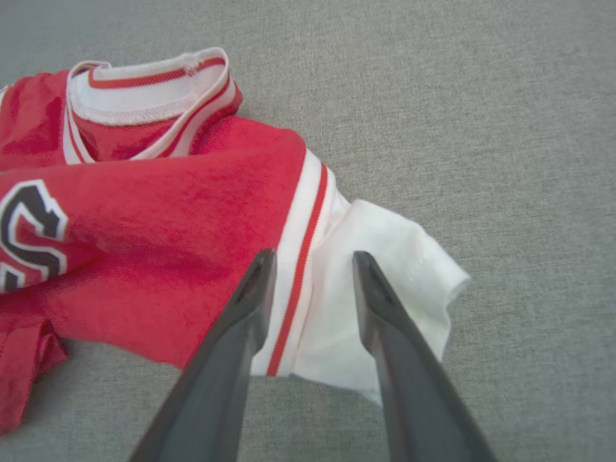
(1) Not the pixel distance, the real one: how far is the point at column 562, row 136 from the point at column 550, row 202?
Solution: 0.036 meters
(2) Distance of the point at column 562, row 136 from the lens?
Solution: 0.148 meters
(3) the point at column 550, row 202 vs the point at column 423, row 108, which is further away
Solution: The point at column 423, row 108
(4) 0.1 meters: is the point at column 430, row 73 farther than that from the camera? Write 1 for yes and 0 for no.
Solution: 1
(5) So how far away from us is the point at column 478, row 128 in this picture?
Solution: 0.154 meters
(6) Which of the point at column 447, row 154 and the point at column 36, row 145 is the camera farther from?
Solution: The point at column 36, row 145
